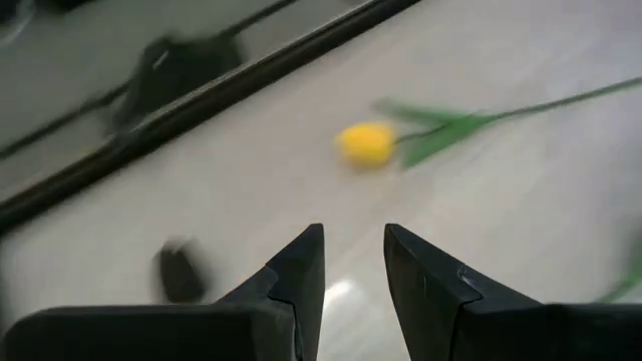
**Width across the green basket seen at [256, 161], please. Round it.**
This photo doesn't show any green basket.

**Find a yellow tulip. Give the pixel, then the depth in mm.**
[366, 143], 269 millimeters

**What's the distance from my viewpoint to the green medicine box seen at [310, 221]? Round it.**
This image doesn't seem to have a green medicine box in it.

